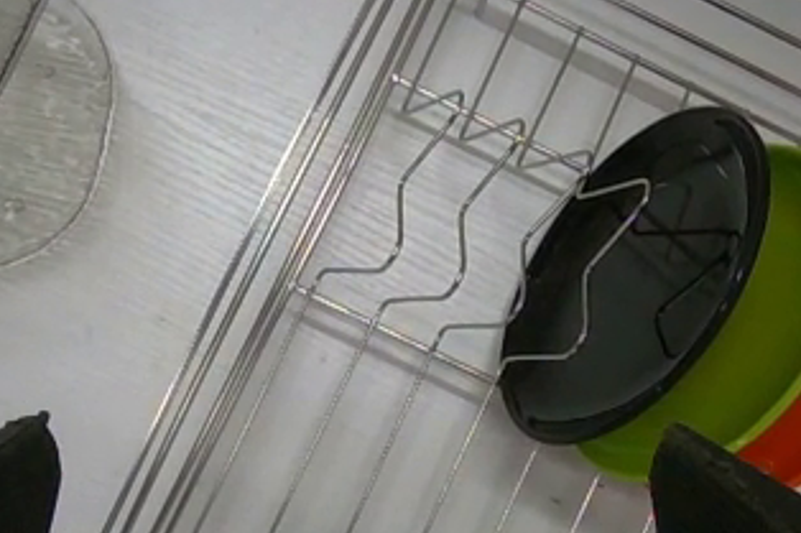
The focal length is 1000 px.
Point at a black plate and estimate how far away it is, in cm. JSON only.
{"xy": [667, 281], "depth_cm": 38.1}
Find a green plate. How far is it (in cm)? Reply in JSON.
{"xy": [753, 371], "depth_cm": 35.7}
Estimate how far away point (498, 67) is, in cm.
48.8
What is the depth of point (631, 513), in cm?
47.1
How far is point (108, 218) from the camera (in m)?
0.464
